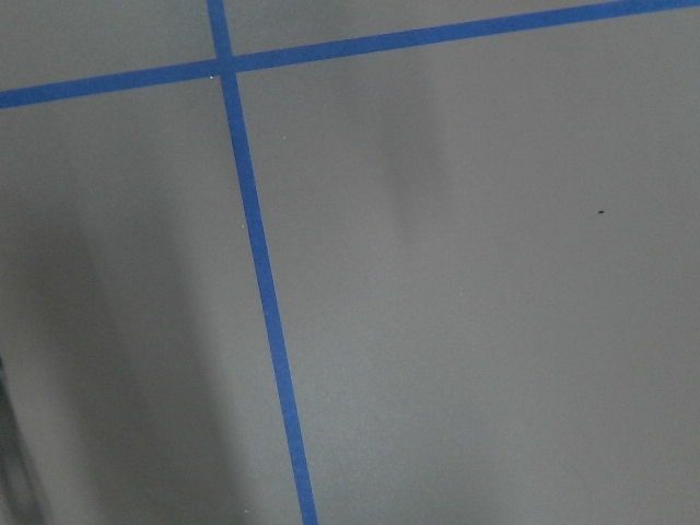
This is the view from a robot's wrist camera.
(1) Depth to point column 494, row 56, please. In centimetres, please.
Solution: 32.6 centimetres
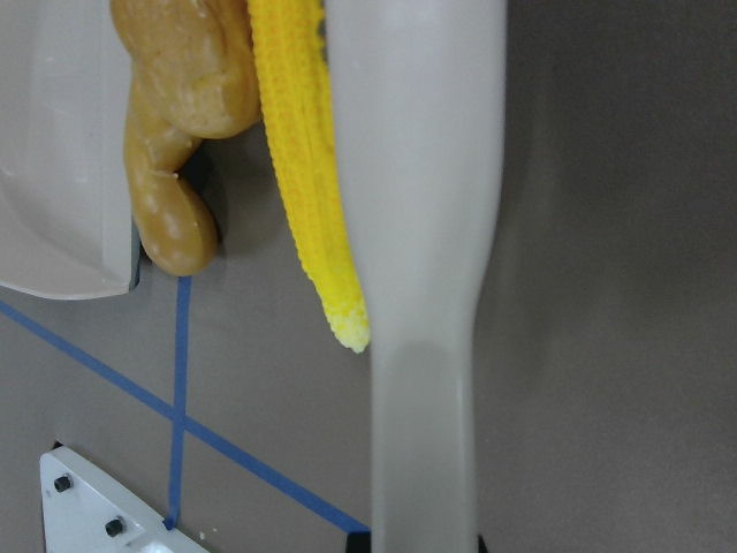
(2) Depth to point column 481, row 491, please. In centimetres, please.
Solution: 21.4 centimetres
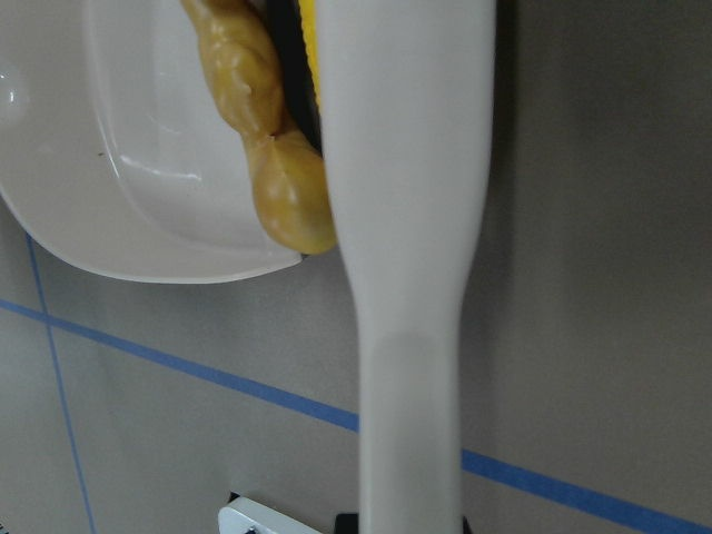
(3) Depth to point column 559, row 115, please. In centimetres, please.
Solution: 16.9 centimetres
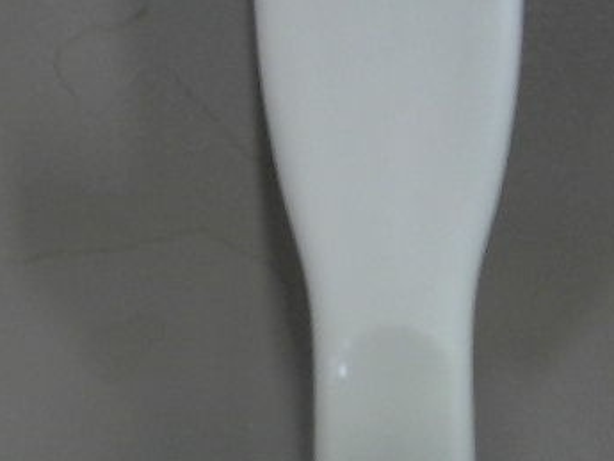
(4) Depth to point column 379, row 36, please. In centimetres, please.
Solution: 14.9 centimetres
